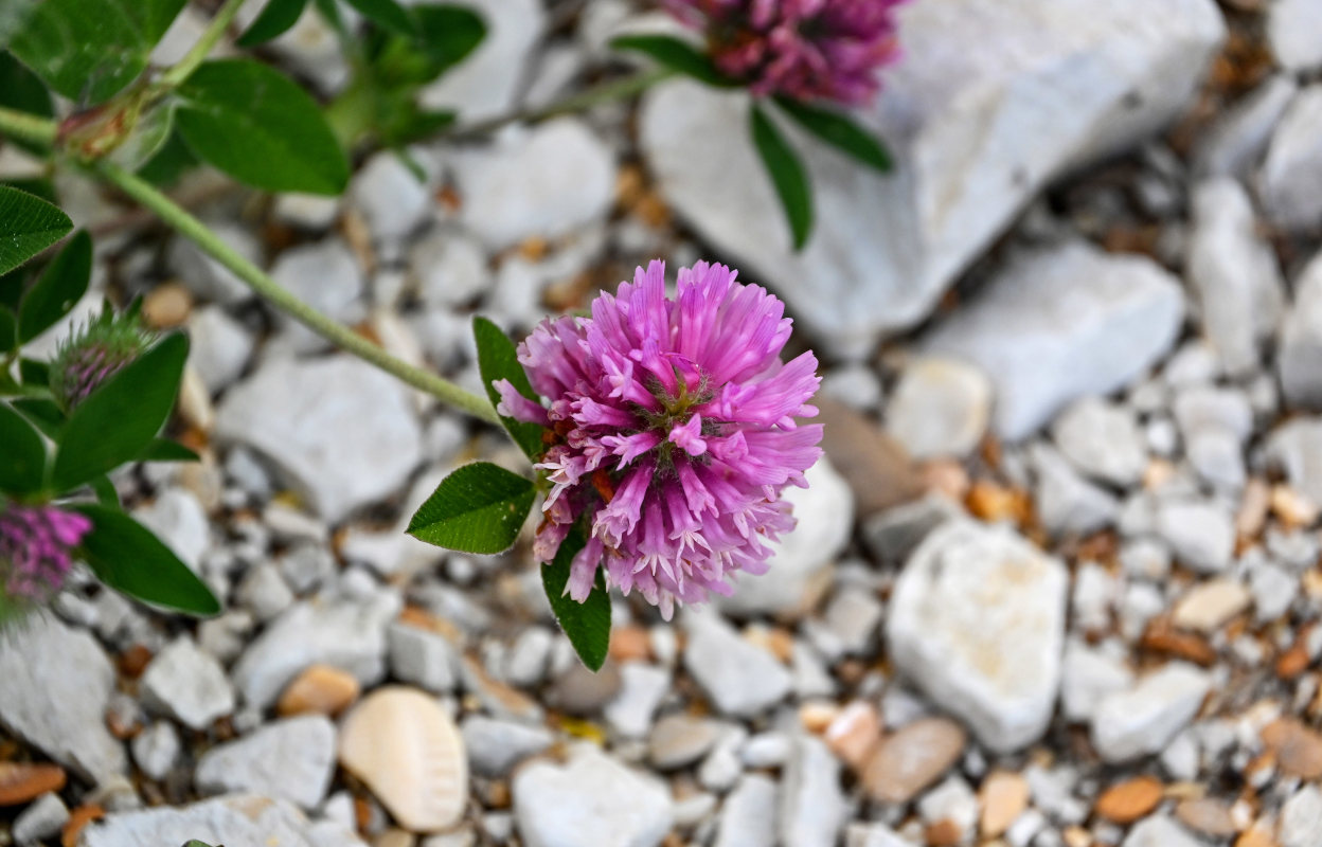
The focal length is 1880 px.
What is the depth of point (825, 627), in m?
0.215
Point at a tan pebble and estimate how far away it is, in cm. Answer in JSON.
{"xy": [408, 757], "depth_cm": 19.0}
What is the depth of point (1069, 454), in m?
0.227
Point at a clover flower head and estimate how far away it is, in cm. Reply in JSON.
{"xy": [667, 433], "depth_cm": 16.0}
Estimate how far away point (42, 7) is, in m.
0.175
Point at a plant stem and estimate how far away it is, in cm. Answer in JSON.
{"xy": [287, 299], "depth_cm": 17.6}
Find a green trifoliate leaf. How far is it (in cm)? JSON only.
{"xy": [475, 510], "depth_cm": 16.4}
